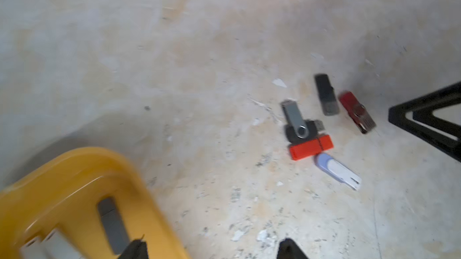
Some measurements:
(1) How big is the sideways gap from the hand to the grey flash drive @ 112,225, and which way? A rough figure will do. Write numbers in words.
Solution: left: one hundred eight millimetres
(2) What is the forward (approach-axis) distance from the jaw tips to the grey flash drive @ 112,225? A rough figure will do. Write numbers in words.
Solution: ninety-nine millimetres
